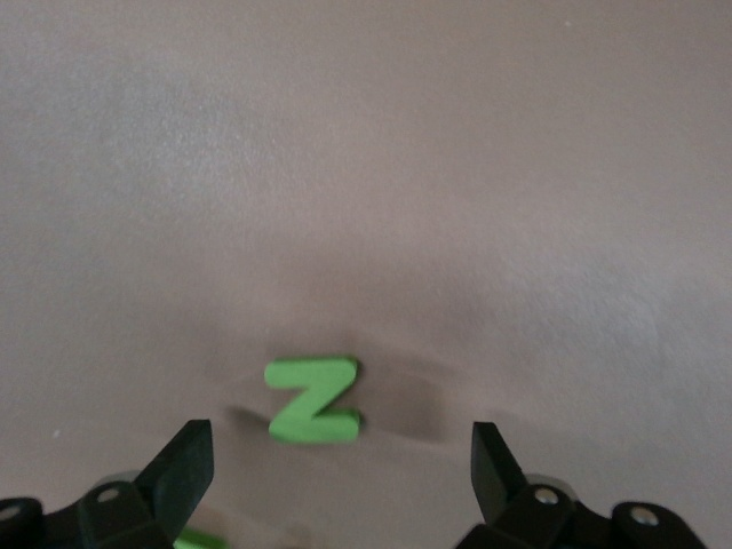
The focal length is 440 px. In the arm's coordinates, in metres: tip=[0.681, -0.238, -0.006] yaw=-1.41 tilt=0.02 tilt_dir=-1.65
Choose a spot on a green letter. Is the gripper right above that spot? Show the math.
Green letter: at (305, 422)
Spot straight below the gripper: (342, 443)
Error right in the picture ≈ -0.012 m
Error up in the picture ≈ 0.011 m
Picture right, in the arm's axes = (cos(yaw), sin(yaw)) = (cos(-1.41), sin(-1.41)) = (0.160, -0.987)
Picture up, in the arm's axes = (-sin(yaw), cos(yaw)) = (0.987, 0.160)
Move = error right × picture right + error up × picture up = -0.012 × (0.160, -0.987) + 0.011 × (0.987, 0.160) = (0.009, 0.014) m
New position = tip + move = (0.681, -0.238) + (0.009, 0.014) = (0.690, -0.224) m
Distance to move = √(0.009² + 0.014²) = 0.017 m
Lined up (within 0.02 m)? 0.017 < 0.02, so yes
